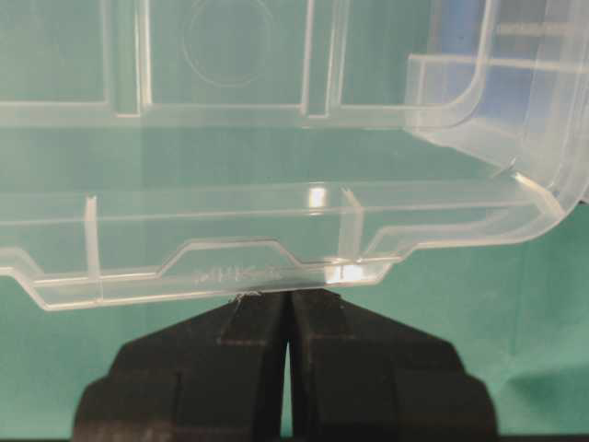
does pixel 414,309 exceed 88 cm in distance from the camera
True or false?
=> False
Which of these two is further from the camera: pixel 456,307, pixel 51,329?
=> pixel 456,307
Tell me the distance between the camera and pixel 54,391. Measure in cm. Just the number.
=> 32
i need the depth for pixel 447,255
Measure in cm. Just the number.
=> 38
